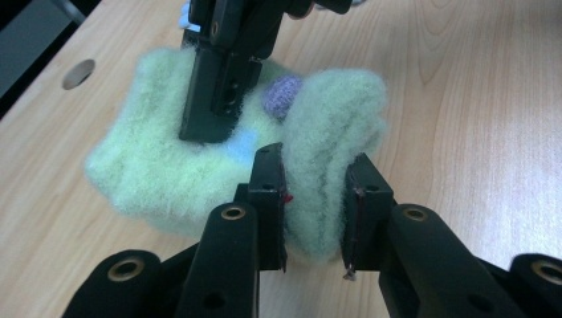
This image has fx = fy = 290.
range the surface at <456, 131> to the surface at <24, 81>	1858 millimetres
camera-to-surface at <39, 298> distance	209 millimetres
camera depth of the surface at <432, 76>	195 millimetres
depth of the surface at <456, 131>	171 millimetres
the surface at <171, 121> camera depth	99 millimetres
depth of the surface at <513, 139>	159 millimetres
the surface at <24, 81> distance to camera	1391 millimetres
